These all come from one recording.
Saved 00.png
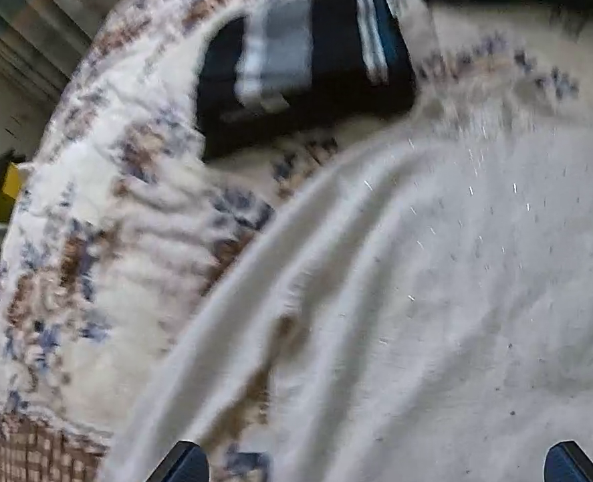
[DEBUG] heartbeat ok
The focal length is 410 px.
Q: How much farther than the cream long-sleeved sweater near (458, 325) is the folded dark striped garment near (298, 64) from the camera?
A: Depth difference is 166 mm.
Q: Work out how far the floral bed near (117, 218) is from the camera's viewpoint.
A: Roughly 665 mm.
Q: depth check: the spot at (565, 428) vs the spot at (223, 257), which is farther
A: The spot at (223, 257) lies farther out.
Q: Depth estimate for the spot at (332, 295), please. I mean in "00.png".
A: Maybe 402 mm.
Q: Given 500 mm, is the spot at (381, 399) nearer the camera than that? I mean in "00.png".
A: yep
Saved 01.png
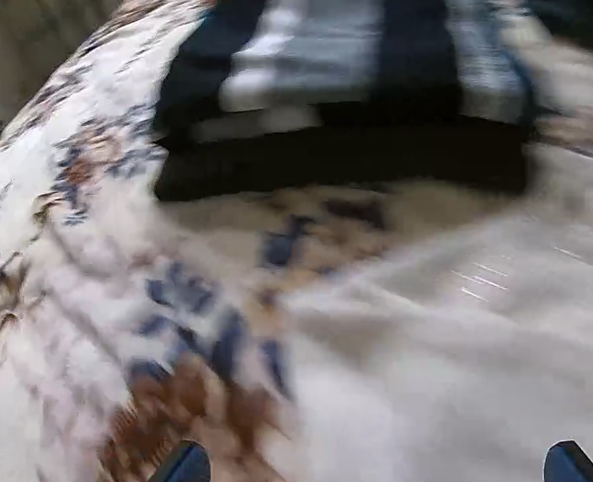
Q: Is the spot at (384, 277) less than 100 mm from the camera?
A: nope
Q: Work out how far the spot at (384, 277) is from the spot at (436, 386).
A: About 81 mm apart.
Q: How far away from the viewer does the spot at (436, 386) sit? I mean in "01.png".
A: About 215 mm from the camera.
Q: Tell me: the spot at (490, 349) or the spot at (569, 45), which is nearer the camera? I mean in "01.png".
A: The spot at (490, 349), it seems.
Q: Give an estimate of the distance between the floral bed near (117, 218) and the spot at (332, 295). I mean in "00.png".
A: Roughly 449 mm.
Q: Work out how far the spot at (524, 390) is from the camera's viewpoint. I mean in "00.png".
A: About 281 mm.
